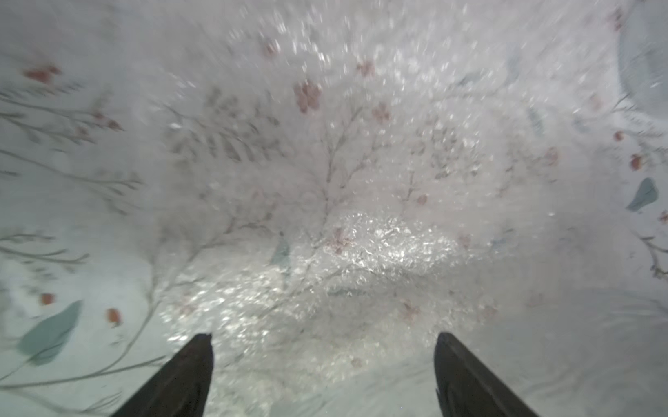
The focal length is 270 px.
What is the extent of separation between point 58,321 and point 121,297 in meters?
0.029

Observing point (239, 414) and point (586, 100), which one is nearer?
point (239, 414)

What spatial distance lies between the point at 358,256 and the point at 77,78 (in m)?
0.162

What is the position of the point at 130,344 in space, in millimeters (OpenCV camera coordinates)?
(-100, 62, 137)

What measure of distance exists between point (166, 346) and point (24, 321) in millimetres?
63

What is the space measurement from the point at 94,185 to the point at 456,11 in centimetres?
21.6

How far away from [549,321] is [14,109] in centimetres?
31.3

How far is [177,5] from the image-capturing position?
0.131 metres

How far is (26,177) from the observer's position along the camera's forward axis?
0.125 meters

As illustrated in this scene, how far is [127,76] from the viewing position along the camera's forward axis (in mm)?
129

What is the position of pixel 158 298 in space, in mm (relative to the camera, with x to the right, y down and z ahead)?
(-88, 41, 138)

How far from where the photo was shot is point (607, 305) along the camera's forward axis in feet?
0.625

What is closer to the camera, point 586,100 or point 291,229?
point 291,229

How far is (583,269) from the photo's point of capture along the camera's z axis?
0.187 metres

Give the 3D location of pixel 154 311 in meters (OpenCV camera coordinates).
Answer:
(-0.089, 0.048, 0.138)

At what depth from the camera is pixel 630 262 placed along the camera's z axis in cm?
19.4

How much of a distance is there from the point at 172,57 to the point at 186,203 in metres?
0.069

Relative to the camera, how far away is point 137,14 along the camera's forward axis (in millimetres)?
128

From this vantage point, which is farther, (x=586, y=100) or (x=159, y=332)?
(x=586, y=100)

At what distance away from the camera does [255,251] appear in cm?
14.6

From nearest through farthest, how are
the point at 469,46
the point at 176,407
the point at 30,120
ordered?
the point at 176,407, the point at 30,120, the point at 469,46

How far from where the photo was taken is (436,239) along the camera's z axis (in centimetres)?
16.6

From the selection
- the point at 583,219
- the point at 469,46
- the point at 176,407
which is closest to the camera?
the point at 176,407
